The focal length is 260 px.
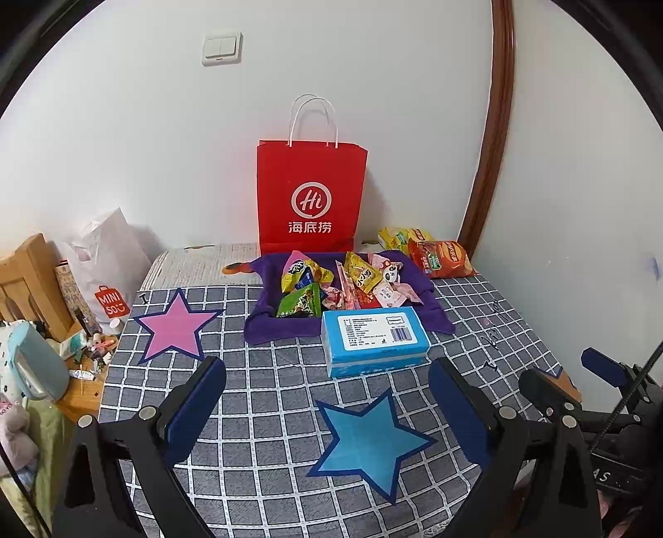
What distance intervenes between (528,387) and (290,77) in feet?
2.157

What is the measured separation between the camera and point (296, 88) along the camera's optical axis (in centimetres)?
44.8

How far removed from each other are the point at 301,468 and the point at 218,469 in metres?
0.100

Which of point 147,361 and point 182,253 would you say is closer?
point 147,361

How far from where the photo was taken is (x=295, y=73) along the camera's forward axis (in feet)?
1.386

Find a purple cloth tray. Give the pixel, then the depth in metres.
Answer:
[264, 327], 0.397 metres

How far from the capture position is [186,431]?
7.0 centimetres

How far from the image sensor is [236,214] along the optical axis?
2.002 feet

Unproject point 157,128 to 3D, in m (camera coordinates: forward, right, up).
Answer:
(0.409, -0.399, 0.374)

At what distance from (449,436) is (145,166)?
0.821 metres

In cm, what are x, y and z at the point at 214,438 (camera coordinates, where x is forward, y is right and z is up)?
(25.9, -14.4, -19.3)

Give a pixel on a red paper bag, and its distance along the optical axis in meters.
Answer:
[311, 198], 0.514 meters

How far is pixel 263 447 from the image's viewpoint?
0.263 meters

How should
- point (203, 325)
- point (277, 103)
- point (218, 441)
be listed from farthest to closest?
point (277, 103)
point (203, 325)
point (218, 441)

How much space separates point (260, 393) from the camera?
1.079 feet

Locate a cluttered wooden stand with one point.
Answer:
(83,363)

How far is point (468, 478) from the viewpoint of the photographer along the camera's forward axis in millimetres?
232

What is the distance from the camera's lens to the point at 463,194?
0.736 metres

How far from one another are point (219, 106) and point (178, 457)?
62.6cm

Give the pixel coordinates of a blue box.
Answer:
(372, 341)

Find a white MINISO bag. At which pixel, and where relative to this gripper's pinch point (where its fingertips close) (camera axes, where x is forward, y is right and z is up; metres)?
[108,268], offset (0.299, -0.510, 0.078)

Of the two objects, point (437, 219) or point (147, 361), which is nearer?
point (147, 361)
